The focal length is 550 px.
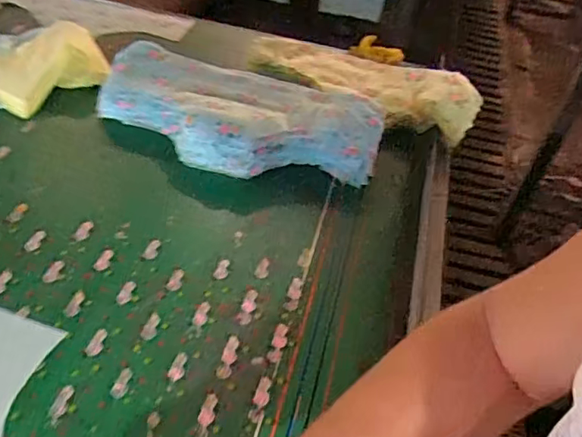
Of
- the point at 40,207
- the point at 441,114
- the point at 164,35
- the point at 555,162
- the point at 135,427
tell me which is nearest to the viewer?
the point at 135,427

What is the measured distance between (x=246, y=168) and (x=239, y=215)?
89 mm

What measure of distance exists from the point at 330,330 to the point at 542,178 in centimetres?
182.4

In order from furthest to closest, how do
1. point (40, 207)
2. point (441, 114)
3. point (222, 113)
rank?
1. point (441, 114)
2. point (222, 113)
3. point (40, 207)

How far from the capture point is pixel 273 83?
935 millimetres

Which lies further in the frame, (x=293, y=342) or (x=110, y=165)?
(x=110, y=165)

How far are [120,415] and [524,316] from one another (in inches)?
16.48

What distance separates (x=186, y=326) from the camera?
66.4 cm

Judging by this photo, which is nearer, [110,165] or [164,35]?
[110,165]

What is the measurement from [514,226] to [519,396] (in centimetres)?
205.4

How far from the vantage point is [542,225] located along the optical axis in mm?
2295

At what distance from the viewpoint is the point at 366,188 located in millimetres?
882

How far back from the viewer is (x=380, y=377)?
41.8 cm

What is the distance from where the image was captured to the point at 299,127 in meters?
0.854

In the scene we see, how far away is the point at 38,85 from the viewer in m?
0.931

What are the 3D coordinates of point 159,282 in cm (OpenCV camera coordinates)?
(-17.1, 8.3, 70.3)

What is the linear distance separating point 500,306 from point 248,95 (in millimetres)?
606

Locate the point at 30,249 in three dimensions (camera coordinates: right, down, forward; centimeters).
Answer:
(-34.9, 4.2, 72.1)

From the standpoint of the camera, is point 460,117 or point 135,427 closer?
point 135,427

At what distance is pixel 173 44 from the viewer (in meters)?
1.148

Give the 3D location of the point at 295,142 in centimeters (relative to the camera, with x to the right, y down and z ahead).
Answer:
(0.7, -11.8, 85.0)

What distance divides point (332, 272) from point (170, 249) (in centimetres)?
22.5

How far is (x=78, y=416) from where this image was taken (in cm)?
57.2
